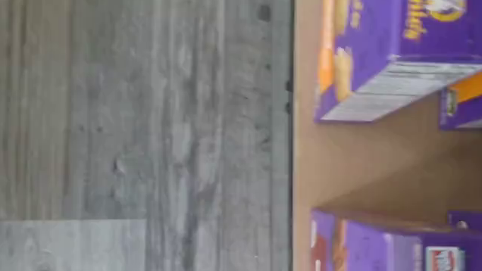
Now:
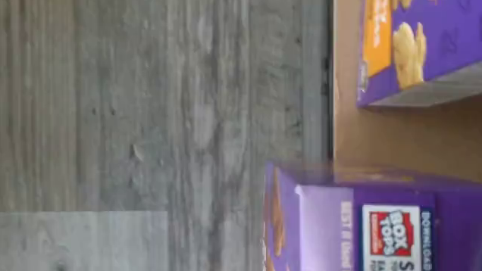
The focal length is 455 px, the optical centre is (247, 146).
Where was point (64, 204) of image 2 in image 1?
[50, 213]
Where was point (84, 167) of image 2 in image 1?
[71, 179]
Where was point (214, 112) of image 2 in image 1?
[192, 130]
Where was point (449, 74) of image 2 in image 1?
[366, 83]
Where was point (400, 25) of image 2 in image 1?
[338, 49]
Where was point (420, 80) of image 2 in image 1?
[350, 91]
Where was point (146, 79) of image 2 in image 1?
[131, 100]
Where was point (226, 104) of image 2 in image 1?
[202, 124]
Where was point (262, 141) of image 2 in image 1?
[234, 157]
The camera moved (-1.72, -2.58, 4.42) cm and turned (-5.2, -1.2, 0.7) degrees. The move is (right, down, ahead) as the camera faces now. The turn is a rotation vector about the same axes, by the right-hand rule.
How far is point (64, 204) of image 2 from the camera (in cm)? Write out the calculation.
Match in image 1: (50, 213)
Lens distortion: small
Corrected for the turn = (50, 213) rotated by (5.2, 1.2, -0.7) degrees = (64, 173)
Parallax in y = 173 - 204 = -31 px
Pixels from centre = 173 - 146 = 27 px
Depth = (focal length × move down - pixels from centre × move ahead) / parallax = (455 × (-2.58) - 27 × 4.42) / (-31) = (-1173.9 - 119.34) / (-31) = -1293.24 / (-31) = 41.7 cm
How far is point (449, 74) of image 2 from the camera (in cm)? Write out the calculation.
Match in image 1: (366, 83)
Lens distortion: small
Corrected for the turn = (366, 83) rotated by (5.2, 1.2, -0.7) degrees = (377, 38)
Parallax in x = 377 - 449 = -72 px
Pixels from centre = 377 - 247 = 130 px
Depth = (focal length × move right - pixels from centre × move ahead) / parallax = (455 × (-1.72) - 130 × 4.42) / (-72) = (-782.6 - 574.6) / (-72) = -1357.2 / (-72) = 18.9 cm
